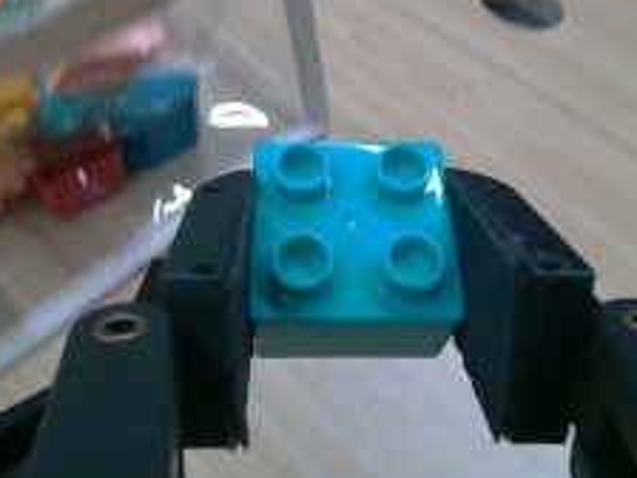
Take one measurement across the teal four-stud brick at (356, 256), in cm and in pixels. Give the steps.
Physical size ≈ 3.4 cm
Endpoints: (356, 143), (356, 357)
Size in pixels = 357 − 143 = 214 px
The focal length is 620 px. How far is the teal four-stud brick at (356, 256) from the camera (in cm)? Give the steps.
Distance from the camera = focal length × physical size / size in pixels = 620 × 3.4 / 214 = 9.9 cm
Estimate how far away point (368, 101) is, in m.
0.298
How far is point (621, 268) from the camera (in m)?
0.251
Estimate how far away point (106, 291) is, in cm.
22.2
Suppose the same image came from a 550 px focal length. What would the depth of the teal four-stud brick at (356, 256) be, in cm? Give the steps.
Distance from the camera = focal length × physical size / size in pixels = 550 × 3.4 / 214 = 8.7 cm
